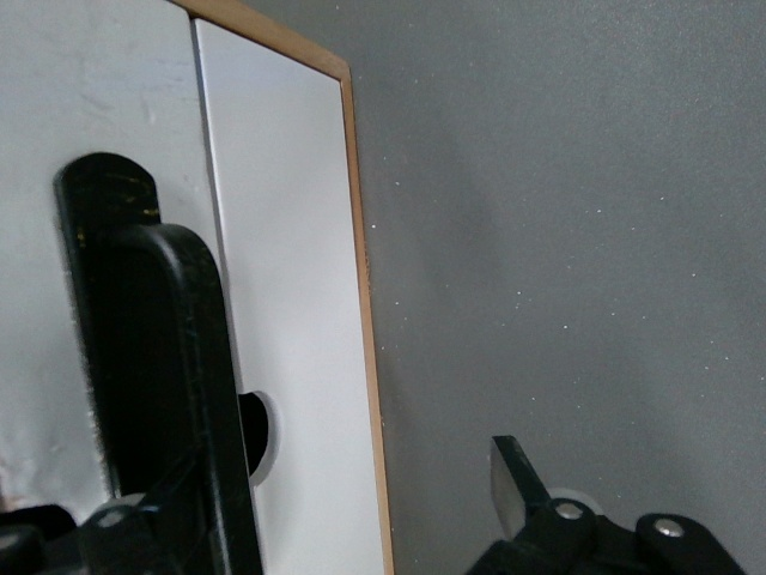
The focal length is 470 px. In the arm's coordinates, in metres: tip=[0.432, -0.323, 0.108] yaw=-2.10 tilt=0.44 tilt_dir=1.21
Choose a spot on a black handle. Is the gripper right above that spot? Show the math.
Black handle: at (144, 337)
Going straight down, the gripper lands at: (454, 369)
Error right in the picture ≈ -0.041 m
Error up in the picture ≈ 0.056 m
Picture right, in the arm's axes = (cos(yaw), sin(yaw)) = (cos(-2.10), sin(-2.10)) = (-0.505, -0.863)
Picture up, in the arm's axes = (-sin(yaw), cos(yaw)) = (0.863, -0.505)
Move = error right × picture right + error up × picture up = -0.041 × (-0.505, -0.863) + 0.056 × (0.863, -0.505) = (0.069, 0.007) m
Target = tip + move = (0.432, -0.323) + (0.069, 0.007) = (0.501, -0.316) m
Length of the move = √(0.069² + 0.007²) = 0.069 m
Lined up (within 0.02 m)? 0.069 ≥ 0.02, so no
